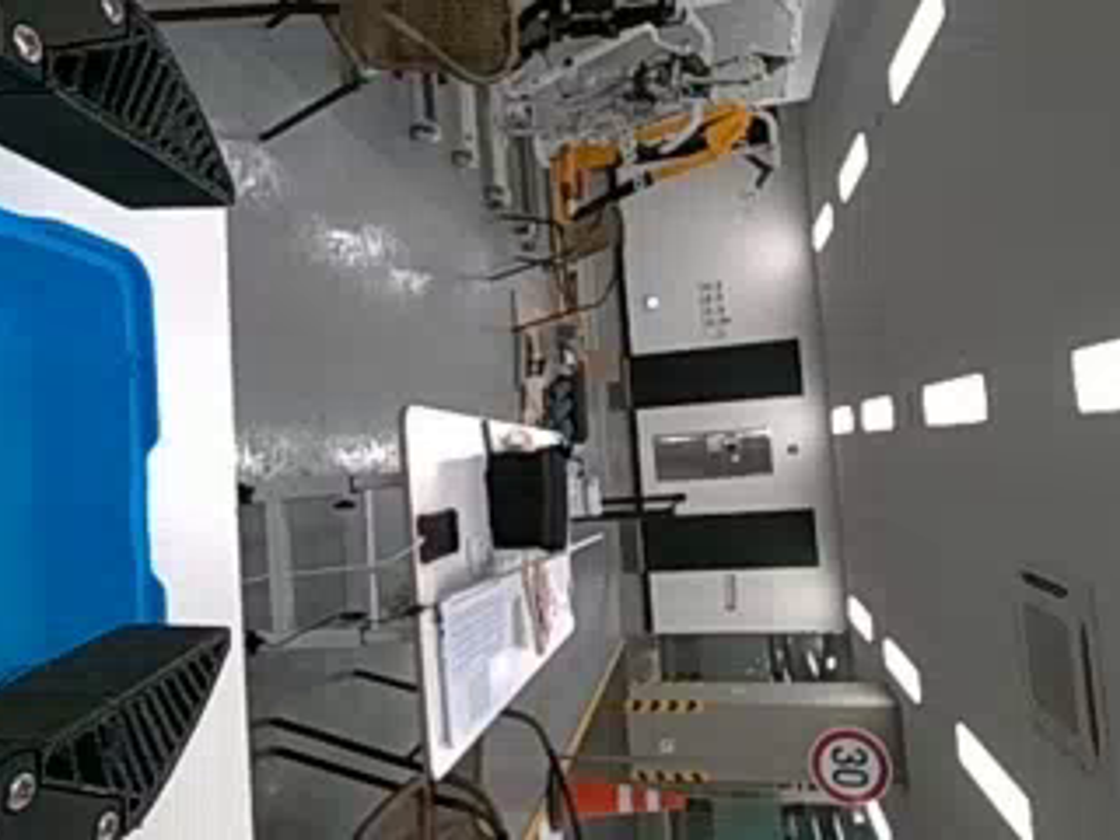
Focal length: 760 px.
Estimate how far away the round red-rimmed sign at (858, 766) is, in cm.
436.1
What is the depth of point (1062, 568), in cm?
345.9
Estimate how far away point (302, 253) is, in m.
2.39
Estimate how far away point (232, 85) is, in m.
2.08
